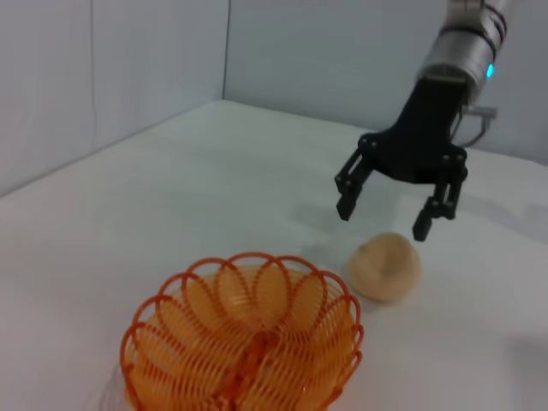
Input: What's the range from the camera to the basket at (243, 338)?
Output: About 15.1in.
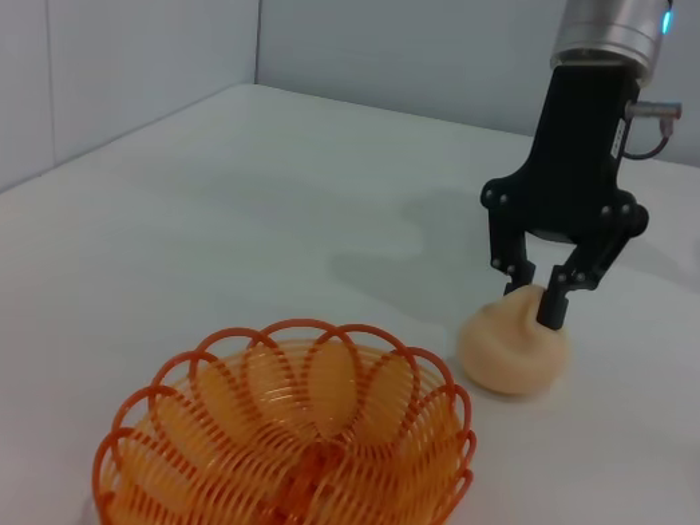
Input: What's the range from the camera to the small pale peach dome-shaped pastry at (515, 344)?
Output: About 17.5in.
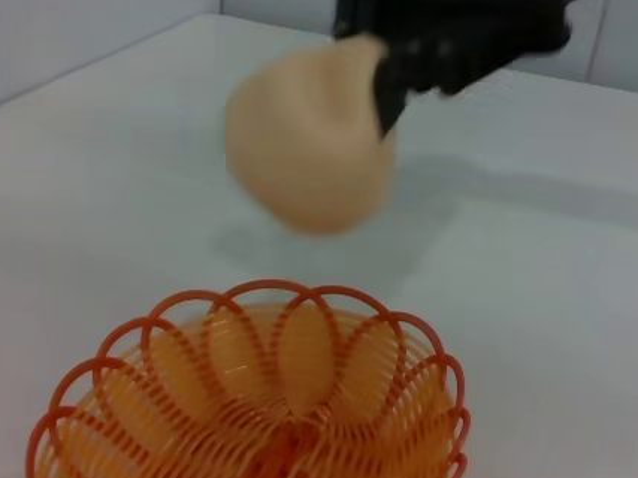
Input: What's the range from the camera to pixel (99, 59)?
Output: About 30.2in.
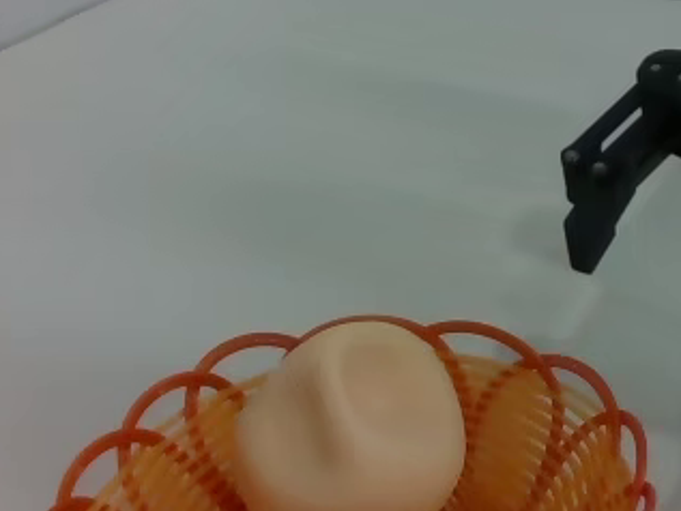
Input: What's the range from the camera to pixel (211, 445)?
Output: About 15.1in.
